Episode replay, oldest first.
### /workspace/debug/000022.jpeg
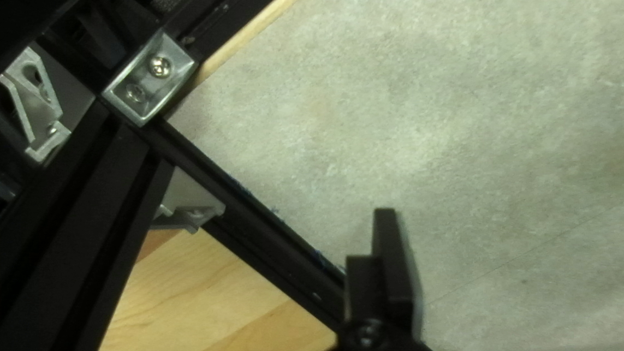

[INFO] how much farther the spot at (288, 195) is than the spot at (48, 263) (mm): 107
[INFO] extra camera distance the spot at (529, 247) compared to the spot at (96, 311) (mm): 118
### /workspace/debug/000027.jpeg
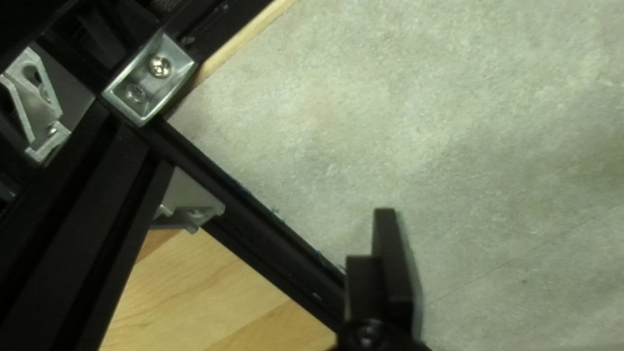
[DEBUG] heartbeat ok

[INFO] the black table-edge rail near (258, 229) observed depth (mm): 267
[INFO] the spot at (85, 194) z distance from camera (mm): 194
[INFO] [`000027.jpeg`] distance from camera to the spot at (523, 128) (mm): 251
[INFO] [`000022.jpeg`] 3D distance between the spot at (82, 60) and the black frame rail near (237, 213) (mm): 88
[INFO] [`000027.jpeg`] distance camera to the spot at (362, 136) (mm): 255
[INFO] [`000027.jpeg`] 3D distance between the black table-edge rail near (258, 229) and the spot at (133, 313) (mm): 110
